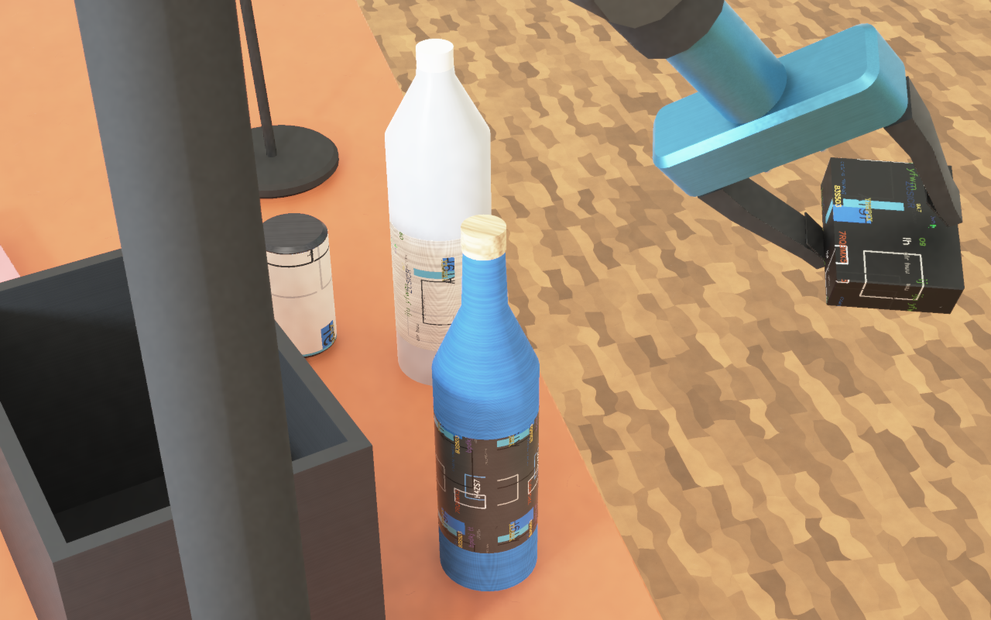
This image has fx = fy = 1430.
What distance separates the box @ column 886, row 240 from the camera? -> 2.8 ft
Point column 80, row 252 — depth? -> 4.9 ft
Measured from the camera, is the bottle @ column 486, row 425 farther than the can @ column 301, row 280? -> no
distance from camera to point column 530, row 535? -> 3.5 ft
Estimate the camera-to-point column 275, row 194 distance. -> 5.1 ft
